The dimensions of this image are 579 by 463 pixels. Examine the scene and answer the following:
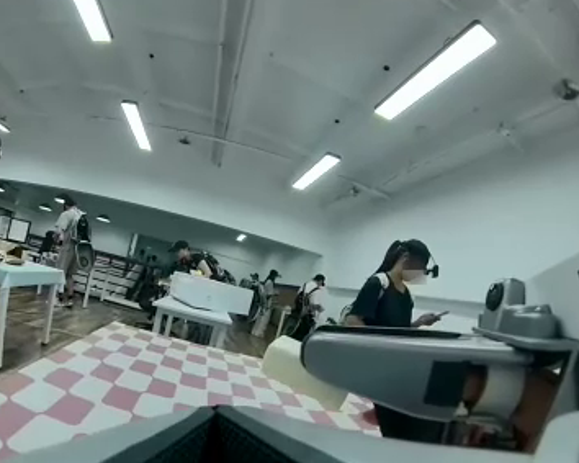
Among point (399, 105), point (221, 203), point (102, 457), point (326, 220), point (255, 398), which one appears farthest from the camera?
point (326, 220)

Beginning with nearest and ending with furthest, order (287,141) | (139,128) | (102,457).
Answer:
(102,457), (139,128), (287,141)

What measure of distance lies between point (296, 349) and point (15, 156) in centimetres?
629.1

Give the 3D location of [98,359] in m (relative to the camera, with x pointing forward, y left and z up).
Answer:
(0.419, 0.447, -0.298)

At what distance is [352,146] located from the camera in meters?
3.738

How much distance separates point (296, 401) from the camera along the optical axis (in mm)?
590

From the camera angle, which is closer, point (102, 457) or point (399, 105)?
point (102, 457)

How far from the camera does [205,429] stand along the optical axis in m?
0.074

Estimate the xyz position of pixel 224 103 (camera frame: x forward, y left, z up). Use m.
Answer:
(3.295, 0.784, 1.786)

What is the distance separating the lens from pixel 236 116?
3.544m

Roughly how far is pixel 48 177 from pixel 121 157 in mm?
1573

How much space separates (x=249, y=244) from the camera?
537.8 cm

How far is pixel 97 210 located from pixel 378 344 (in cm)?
588.6

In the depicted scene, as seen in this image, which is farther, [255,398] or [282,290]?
[282,290]

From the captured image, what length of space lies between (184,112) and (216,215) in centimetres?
191.6

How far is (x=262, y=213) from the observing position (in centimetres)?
497.4

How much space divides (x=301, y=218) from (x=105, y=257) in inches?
160.74

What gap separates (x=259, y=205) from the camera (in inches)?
195.45

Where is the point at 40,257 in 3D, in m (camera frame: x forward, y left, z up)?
(2.477, 3.637, -0.188)

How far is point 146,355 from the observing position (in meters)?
0.553

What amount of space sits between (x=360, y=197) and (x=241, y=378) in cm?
455.8

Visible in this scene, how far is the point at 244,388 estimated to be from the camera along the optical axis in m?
0.577

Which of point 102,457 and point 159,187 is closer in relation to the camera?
point 102,457
